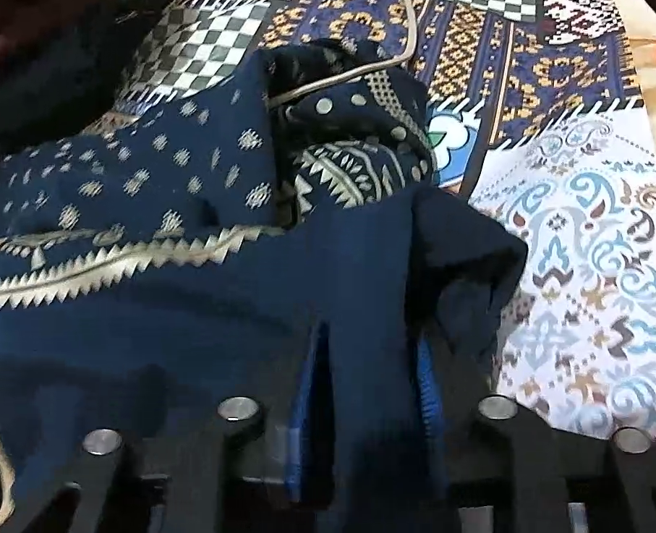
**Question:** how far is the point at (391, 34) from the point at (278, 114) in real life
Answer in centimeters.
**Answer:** 14 centimeters

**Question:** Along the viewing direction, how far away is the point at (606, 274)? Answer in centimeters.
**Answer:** 13 centimeters

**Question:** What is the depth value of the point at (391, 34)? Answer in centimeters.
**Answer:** 29 centimeters

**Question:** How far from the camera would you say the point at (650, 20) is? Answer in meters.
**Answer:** 0.28 meters

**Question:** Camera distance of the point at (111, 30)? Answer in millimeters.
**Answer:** 314 millimeters

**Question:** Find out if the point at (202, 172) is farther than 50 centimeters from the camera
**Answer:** nope

